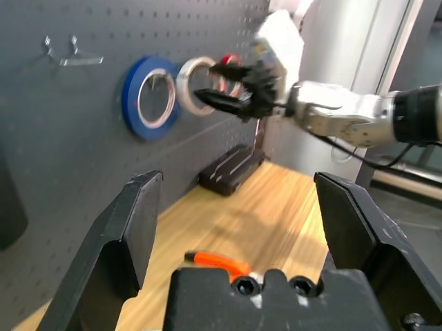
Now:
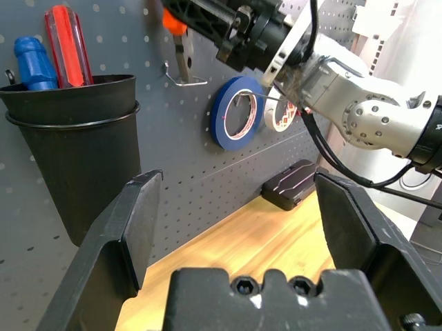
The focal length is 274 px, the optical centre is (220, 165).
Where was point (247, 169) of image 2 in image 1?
[178, 159]
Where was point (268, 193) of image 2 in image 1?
[206, 181]
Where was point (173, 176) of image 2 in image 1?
[85, 174]
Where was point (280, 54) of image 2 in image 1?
moved
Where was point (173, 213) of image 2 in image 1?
[94, 216]
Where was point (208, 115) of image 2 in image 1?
[119, 101]
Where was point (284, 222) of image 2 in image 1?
[223, 209]
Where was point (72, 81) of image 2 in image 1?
out of view
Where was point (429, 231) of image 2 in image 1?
hidden
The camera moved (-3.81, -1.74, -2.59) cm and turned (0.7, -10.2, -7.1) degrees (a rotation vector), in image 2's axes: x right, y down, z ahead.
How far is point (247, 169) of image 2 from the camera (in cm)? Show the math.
Same point in image 1: (178, 159)
Lens distortion: small
With the camera's turn undone = (178, 159) rotated by (-0.7, 10.2, 7.1) degrees = (228, 160)
Parallax in x = 228 - 247 = -19 px
Pixels from centre = 228 - 220 = 8 px
Depth = (focal length · move right - pixels from centre · move ahead) / parallax = (274 · (-3.81) - 8 · (-2.59)) / (-19) = (-1043.94 - (-20.72)) / (-19) = -1023.22 / (-19) = 53.9 cm
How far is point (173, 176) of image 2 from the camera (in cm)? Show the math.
Same point in image 1: (85, 174)
Lens distortion: small
With the camera's turn undone = (85, 174) rotated by (-0.7, 10.2, 7.1) degrees = (141, 164)
Parallax in x = 141 - 173 = -32 px
Pixels from centre = 141 - 220 = -79 px
Depth = (focal length · move right - pixels from centre · move ahead) / parallax = (274 · (-3.81) - (-79) · (-2.59)) / (-32) = (-1043.94 - 204.61) / (-32) = -1248.55 / (-32) = 39.0 cm
